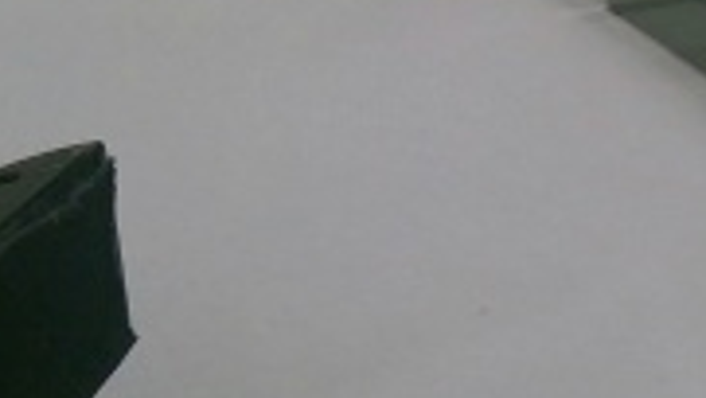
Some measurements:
the spot at pixel (x=544, y=126) depth (from camera): 25 centimetres.
the spot at pixel (x=505, y=321) depth (from camera): 19 centimetres.
the spot at pixel (x=536, y=169) depth (from camera): 23 centimetres.
the spot at pixel (x=228, y=115) depth (from camera): 24 centimetres.
the spot at pixel (x=454, y=138) depth (from camera): 24 centimetres.
the spot at pixel (x=583, y=150) depth (from camera): 24 centimetres.
the spot at pixel (x=454, y=333) camera distance: 18 centimetres.
the spot at pixel (x=454, y=333) → the spot at pixel (x=228, y=115) length: 9 centimetres.
